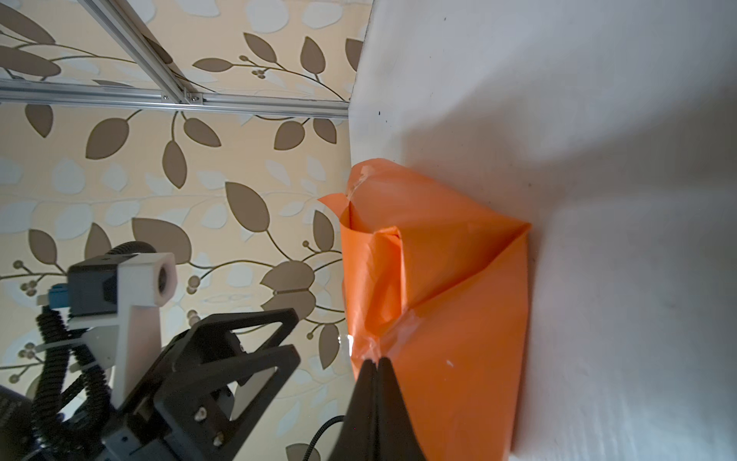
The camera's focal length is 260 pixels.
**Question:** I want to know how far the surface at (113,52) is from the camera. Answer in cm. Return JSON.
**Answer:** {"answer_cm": 51.0}

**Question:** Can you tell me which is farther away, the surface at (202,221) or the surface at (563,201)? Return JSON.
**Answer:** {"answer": "surface at (202,221)"}

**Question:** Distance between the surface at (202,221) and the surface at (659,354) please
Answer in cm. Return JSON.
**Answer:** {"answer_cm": 79.3}

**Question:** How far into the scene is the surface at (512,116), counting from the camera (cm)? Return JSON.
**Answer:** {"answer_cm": 13.3}

